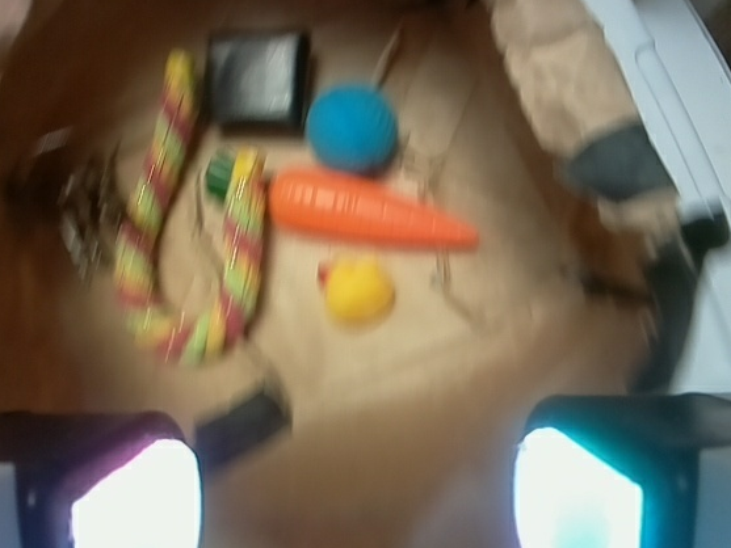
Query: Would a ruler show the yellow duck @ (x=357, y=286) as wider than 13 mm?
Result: yep
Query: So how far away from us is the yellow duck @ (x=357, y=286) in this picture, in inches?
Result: The depth is 7.7 in.
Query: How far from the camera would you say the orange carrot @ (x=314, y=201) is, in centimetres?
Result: About 19.6 cm from the camera.
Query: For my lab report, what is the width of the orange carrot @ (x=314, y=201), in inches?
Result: Maybe 1.0 in.
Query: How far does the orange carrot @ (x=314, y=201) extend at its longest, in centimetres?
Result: Probably 9.8 cm.
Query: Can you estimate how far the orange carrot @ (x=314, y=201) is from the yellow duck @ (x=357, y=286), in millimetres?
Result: They're about 43 mm apart.
